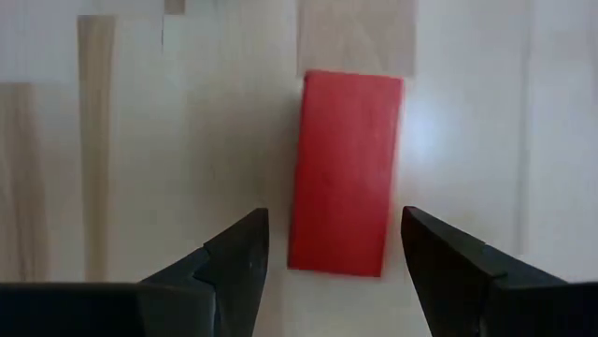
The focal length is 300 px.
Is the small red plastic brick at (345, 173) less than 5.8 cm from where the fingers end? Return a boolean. True
